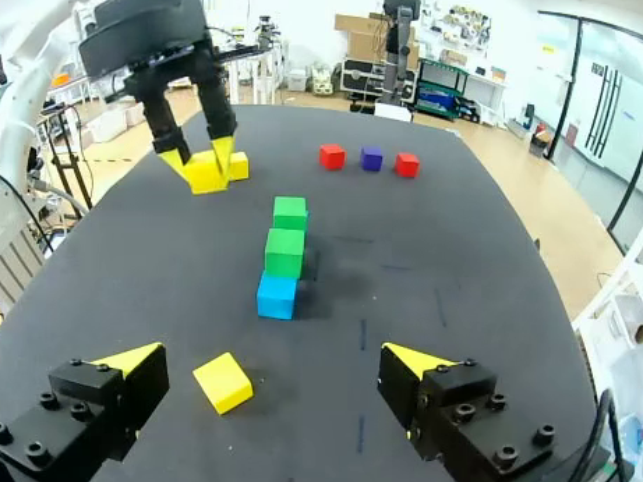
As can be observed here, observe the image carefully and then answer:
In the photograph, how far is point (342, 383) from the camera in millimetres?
213

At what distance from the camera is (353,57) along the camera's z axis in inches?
128.98

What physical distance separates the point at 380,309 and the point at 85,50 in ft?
1.007

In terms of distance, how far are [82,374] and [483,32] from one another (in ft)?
17.742

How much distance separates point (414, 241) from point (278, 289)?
192 mm

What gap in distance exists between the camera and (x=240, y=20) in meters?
3.167

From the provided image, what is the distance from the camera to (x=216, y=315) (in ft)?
0.802

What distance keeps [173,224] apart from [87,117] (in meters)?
3.849

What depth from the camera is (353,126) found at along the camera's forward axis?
62.8 cm

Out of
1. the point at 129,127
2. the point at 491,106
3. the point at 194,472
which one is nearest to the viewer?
the point at 194,472

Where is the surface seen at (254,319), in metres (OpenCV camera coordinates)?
(-0.058, 0.069, 0.247)

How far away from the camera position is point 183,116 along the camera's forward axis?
2708mm

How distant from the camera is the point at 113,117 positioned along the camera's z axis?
2252 millimetres

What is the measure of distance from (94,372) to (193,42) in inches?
7.46

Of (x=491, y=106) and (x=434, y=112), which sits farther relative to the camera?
(x=491, y=106)

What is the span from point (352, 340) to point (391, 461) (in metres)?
0.111

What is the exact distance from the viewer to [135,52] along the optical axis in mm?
110

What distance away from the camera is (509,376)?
0.728 ft

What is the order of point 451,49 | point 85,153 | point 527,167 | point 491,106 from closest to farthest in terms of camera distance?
point 85,153 → point 527,167 → point 451,49 → point 491,106

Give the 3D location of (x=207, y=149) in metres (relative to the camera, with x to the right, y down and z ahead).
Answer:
(-0.201, -0.166, 0.482)

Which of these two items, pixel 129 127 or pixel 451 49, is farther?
pixel 451 49

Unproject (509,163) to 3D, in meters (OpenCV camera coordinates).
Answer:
(2.132, -0.852, 2.730)
